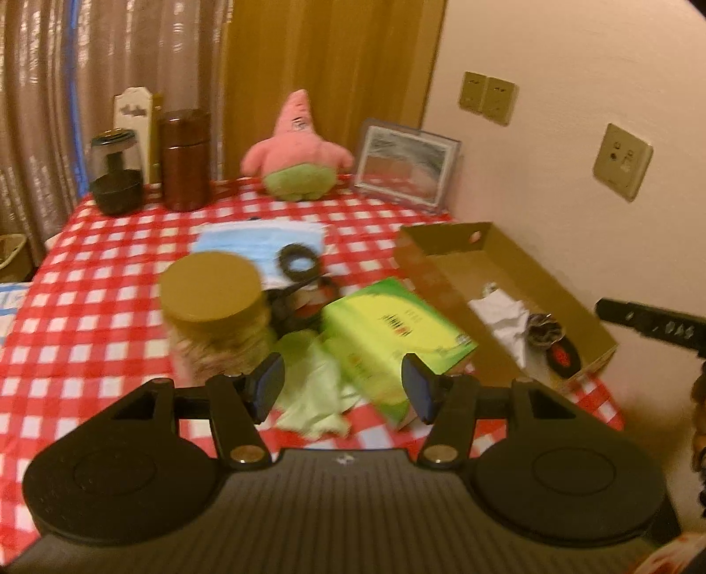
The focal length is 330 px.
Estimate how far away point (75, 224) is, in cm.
49.4
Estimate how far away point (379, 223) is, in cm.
63.7
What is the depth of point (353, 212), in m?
0.659
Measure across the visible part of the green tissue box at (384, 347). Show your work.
Real size: about 11.2 cm
Edges: (350, 381), (428, 305)
Size in pixels = sqrt((428 - 350)^2 + (381 - 305)^2) = 109 px
